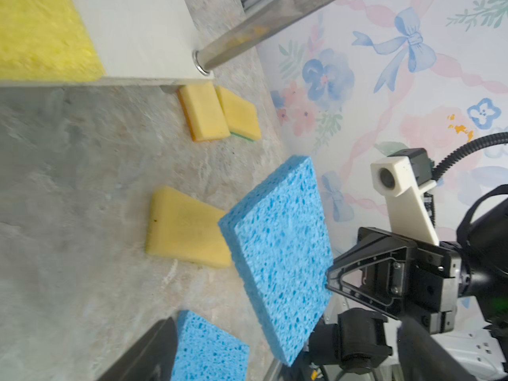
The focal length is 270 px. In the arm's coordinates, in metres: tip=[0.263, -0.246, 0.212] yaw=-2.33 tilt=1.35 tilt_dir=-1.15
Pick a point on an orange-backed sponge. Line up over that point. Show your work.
Orange-backed sponge: pixel (203, 111)
Spot straight below the gripper: (13, 368)
Gap right in the picture ~ 0.069 m
Gap up in the picture ~ 0.299 m
Picture right, in the arm's axes = (cos(yaw), sin(yaw)) = (cos(-2.33), sin(-2.33)) = (-0.688, -0.725)
Picture up, in the arm's axes = (-sin(yaw), cos(yaw)) = (0.725, -0.688)
Move = gap right * picture right + gap up * picture up = 0.069 * (-0.688, -0.725) + 0.299 * (0.725, -0.688) = (0.169, -0.256) m
Goal = tip + move = (0.263, -0.246) + (0.169, -0.256) = (0.432, -0.502) m
Distance to move = sqrt(0.169**2 + (-0.256)**2) = 0.307 m
Already lined up (within 0.02 m)? 0.307 >= 0.02, so no
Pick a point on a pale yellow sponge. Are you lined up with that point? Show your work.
Pale yellow sponge: pixel (185, 236)
Spot straight below the gripper: (13, 368)
Gap right in the picture ~ 0.091 m
Gap up in the picture ~ 0.122 m
Picture right, in the arm's axes = (cos(yaw), sin(yaw)) = (cos(-2.33), sin(-2.33)) = (-0.688, -0.725)
Picture up, in the arm's axes = (-sin(yaw), cos(yaw)) = (0.725, -0.688)
Move = gap right * picture right + gap up * picture up = 0.091 * (-0.688, -0.725) + 0.122 * (0.725, -0.688) = (0.026, -0.150) m
Goal = tip + move = (0.263, -0.246) + (0.026, -0.150) = (0.289, -0.396) m
Distance to move = sqrt(0.026**2 + (-0.150)**2) = 0.152 m
Lined up (within 0.02 m)? 0.152 >= 0.02, so no
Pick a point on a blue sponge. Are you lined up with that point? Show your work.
Blue sponge: pixel (274, 229)
Spot straight below the gripper: (13, 368)
Gap right in the picture ~ 0.033 m
Gap up in the picture ~ 0.061 m
Picture right, in the arm's axes = (cos(yaw), sin(yaw)) = (cos(-2.33), sin(-2.33)) = (-0.688, -0.725)
Picture up, in the arm's axes = (-sin(yaw), cos(yaw)) = (0.725, -0.688)
Move = gap right * picture right + gap up * picture up = 0.033 * (-0.688, -0.725) + 0.061 * (0.725, -0.688) = (0.022, -0.066) m
Goal = tip + move = (0.263, -0.246) + (0.022, -0.066) = (0.285, -0.312) m
Distance to move = sqrt(0.022**2 + (-0.066)**2) = 0.070 m
Lined up (within 0.02 m)? 0.070 >= 0.02, so no
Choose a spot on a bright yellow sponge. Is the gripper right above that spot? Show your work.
Bright yellow sponge: pixel (240, 113)
Spot straight below the gripper: (13, 368)
Gap right in the picture ~ 0.146 m
Gap up in the picture ~ 0.376 m
Picture right, in the arm's axes = (cos(yaw), sin(yaw)) = (cos(-2.33), sin(-2.33)) = (-0.688, -0.725)
Picture up, in the arm's axes = (-sin(yaw), cos(yaw)) = (0.725, -0.688)
Move = gap right * picture right + gap up * picture up = 0.146 * (-0.688, -0.725) + 0.376 * (0.725, -0.688) = (0.172, -0.365) m
Goal = tip + move = (0.263, -0.246) + (0.172, -0.365) = (0.435, -0.611) m
Distance to move = sqrt(0.172**2 + (-0.365)**2) = 0.403 m
Lined up (within 0.02 m)? 0.403 >= 0.02, so no
